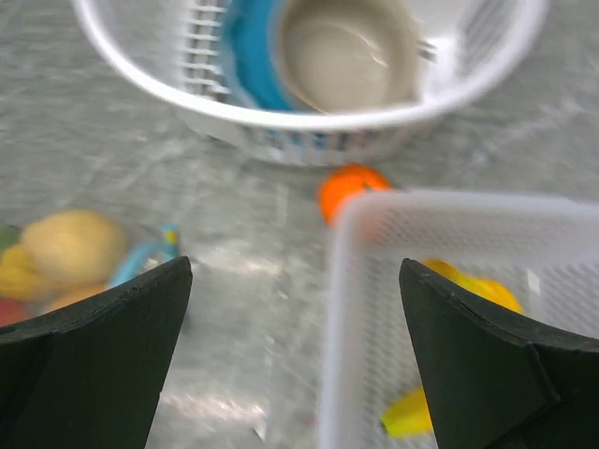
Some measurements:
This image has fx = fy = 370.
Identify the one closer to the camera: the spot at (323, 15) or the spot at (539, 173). the spot at (323, 15)
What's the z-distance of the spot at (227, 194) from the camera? approx. 43.0 centimeters
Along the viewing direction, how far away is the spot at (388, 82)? approx. 37.9 centimeters
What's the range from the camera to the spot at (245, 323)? approx. 39.7 centimeters
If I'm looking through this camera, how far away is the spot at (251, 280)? approx. 40.8 centimeters
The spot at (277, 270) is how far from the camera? approx. 40.9 centimeters
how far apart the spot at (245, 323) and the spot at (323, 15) approx. 32.7 centimeters
